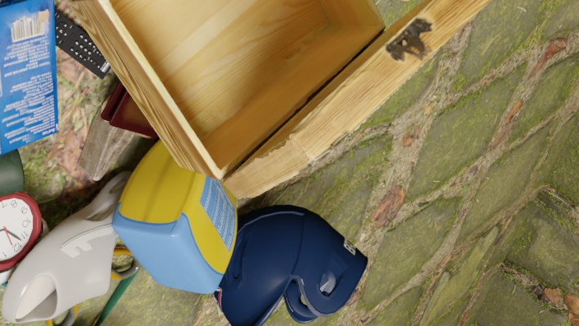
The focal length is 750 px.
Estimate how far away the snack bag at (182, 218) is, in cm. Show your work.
Edge pixels: (123, 188), (230, 261)
Physical size across the view ≈ 16.3 cm
Size in pixels = √((230 - 123)² + (261 - 188)²) = 130 px
Distance from the camera = focal length × physical size / size in pixels = 750 × 16.3 / 130 = 94.0 cm
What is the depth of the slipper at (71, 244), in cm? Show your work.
Edge pixels: (130, 172), (6, 319)
Physical size across the view ≈ 23.4 cm
Size in pixels = √((130 - 6)² + (319 - 172)²) = 192 px
Distance from the camera = focal length × physical size / size in pixels = 750 × 23.4 / 192 = 91.4 cm
